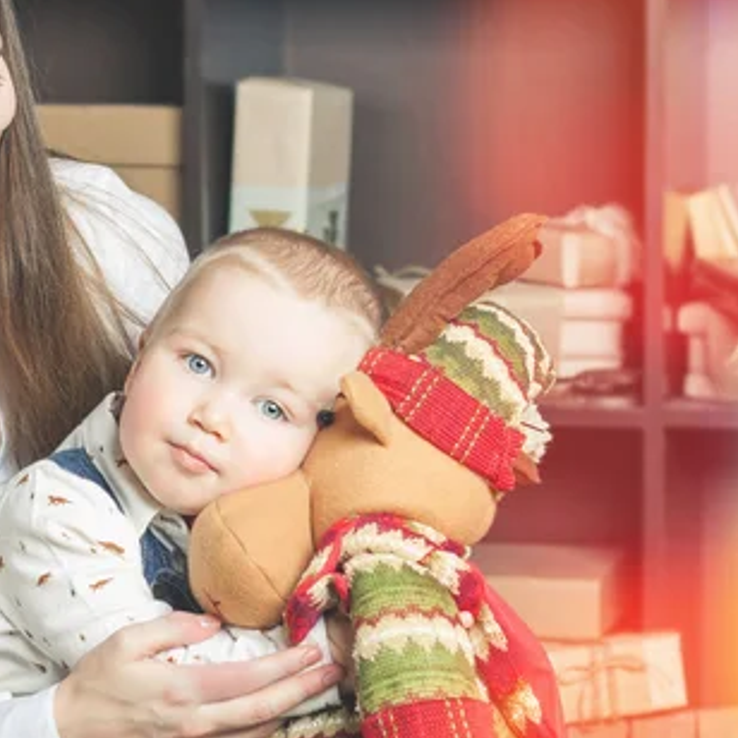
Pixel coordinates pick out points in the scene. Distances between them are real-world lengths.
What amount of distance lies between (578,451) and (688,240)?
340 millimetres

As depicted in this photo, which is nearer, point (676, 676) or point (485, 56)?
point (676, 676)

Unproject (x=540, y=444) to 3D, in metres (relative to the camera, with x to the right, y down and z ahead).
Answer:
(0.11, 0.05, 1.36)

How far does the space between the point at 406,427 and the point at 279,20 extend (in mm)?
1359

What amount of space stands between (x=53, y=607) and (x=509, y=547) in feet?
3.82

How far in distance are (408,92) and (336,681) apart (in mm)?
1385

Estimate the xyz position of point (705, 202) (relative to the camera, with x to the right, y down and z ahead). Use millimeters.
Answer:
(370, -182, 2300)

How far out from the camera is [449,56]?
8.30 ft

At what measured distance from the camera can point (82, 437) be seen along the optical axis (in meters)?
1.38

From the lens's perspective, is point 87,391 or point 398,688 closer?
point 398,688

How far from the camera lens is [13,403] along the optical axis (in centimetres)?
151

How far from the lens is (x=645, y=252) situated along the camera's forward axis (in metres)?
2.21

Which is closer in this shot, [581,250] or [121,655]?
[121,655]

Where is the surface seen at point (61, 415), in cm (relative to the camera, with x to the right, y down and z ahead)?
(-22, 3, 151)

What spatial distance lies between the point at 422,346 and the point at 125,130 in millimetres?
1041

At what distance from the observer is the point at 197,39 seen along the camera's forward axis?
2254mm

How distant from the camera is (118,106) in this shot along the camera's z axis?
234cm

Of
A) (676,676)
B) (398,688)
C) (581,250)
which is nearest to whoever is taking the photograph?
(398,688)

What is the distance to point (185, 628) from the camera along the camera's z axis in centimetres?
129

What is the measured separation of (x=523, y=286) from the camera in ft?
7.37

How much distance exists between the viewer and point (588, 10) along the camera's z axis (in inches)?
97.3

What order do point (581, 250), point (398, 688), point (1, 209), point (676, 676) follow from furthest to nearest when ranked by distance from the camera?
point (581, 250)
point (676, 676)
point (1, 209)
point (398, 688)

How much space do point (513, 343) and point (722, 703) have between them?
4.28ft
